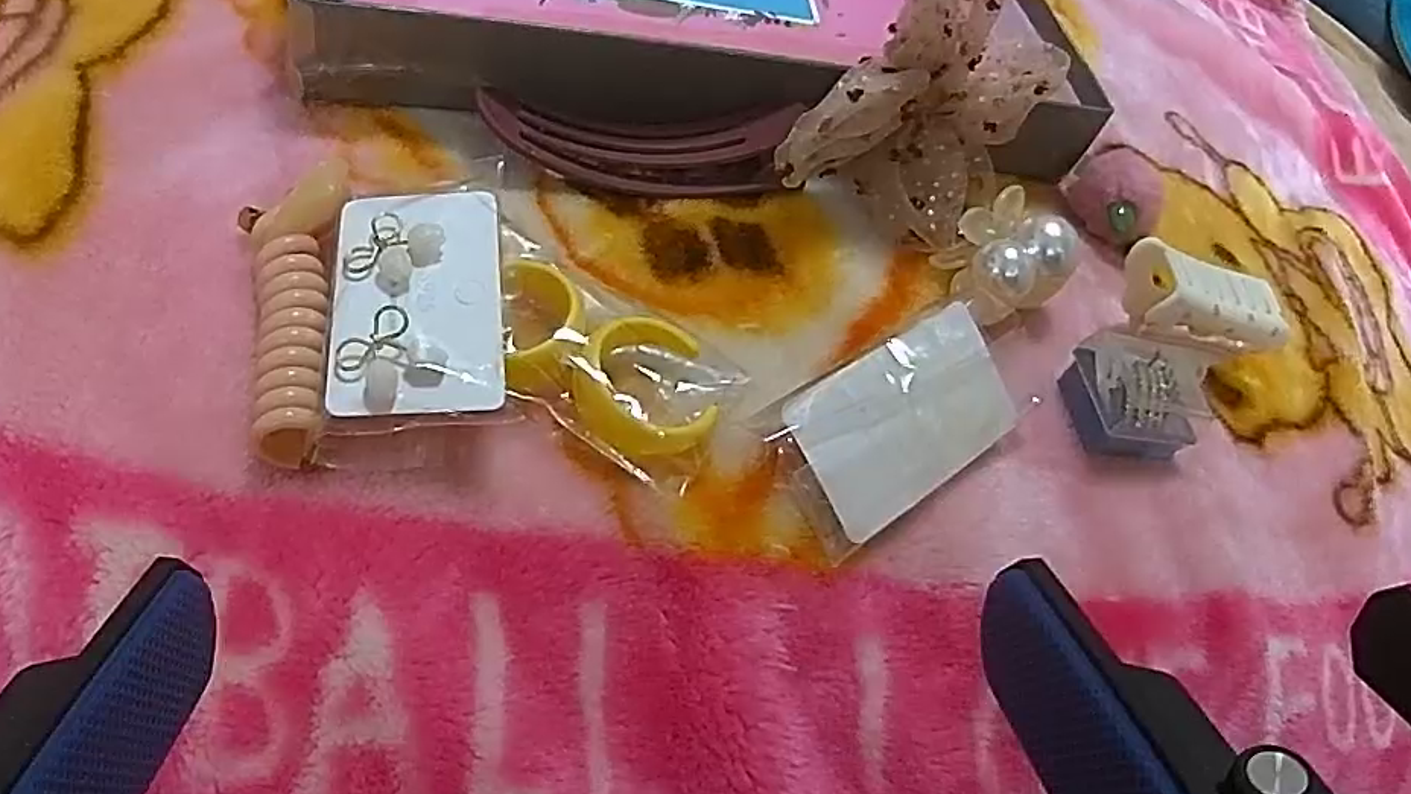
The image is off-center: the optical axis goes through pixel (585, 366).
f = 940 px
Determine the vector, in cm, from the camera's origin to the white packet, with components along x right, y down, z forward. 7.9, 2.9, 23.1
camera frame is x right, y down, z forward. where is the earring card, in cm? -3.9, 0.1, 21.3
